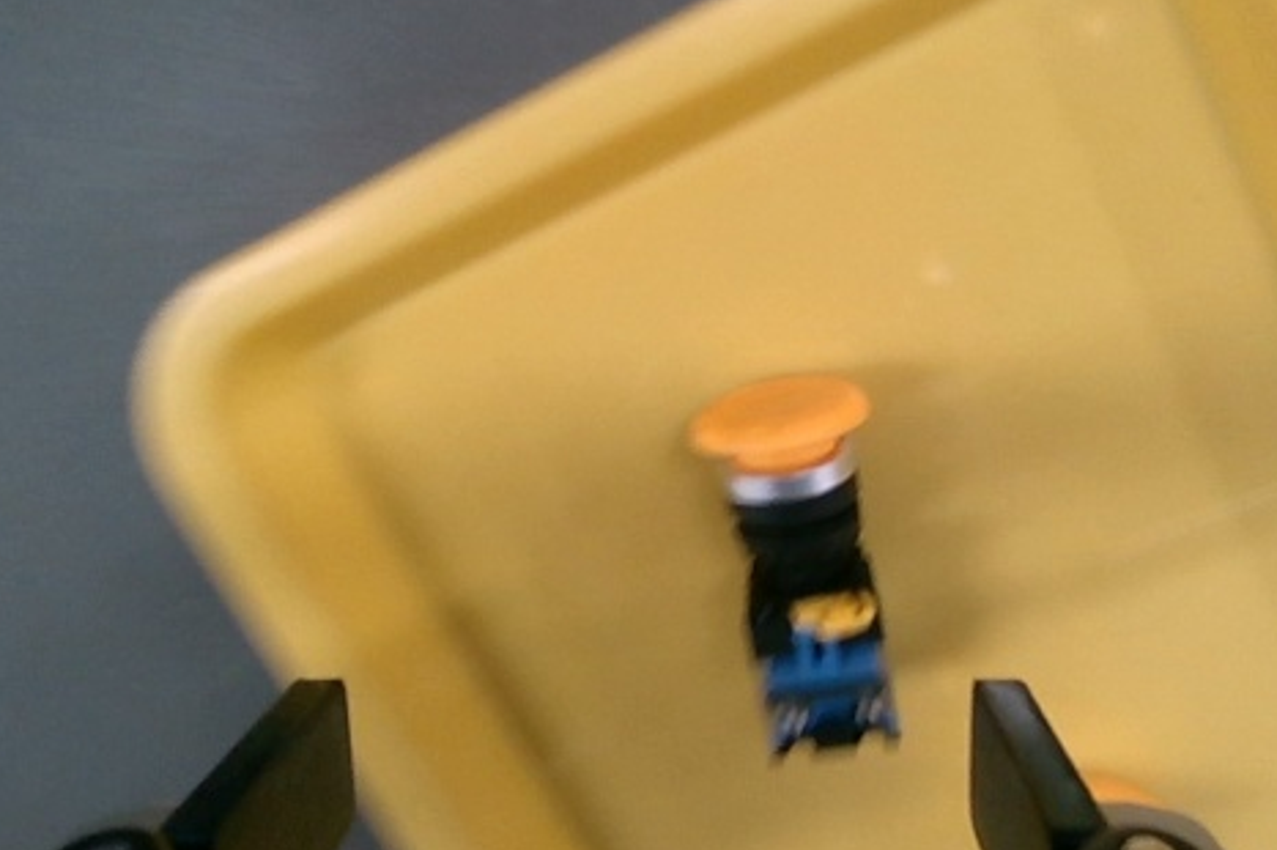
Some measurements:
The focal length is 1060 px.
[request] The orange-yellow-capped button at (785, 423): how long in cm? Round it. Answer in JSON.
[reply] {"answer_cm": 4}
